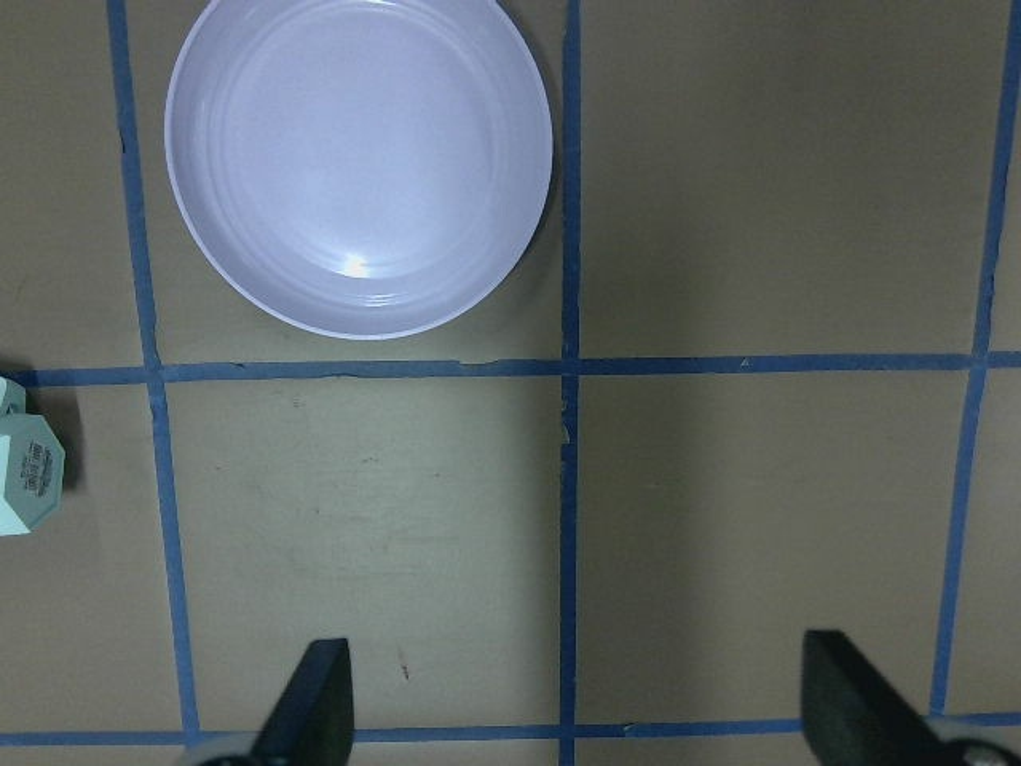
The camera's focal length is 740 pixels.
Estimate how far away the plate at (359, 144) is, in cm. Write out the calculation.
Physical span ~ 19.9 cm
Edges: (169, 169), (549, 169)
Span in the image = 549 - 169 = 380 px
Depth = focal length * physical span / span in the image = 740 * 19.9 / 380 = 38.8 cm
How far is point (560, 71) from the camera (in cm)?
40.1
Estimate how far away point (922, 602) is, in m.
0.467
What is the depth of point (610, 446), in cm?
44.4
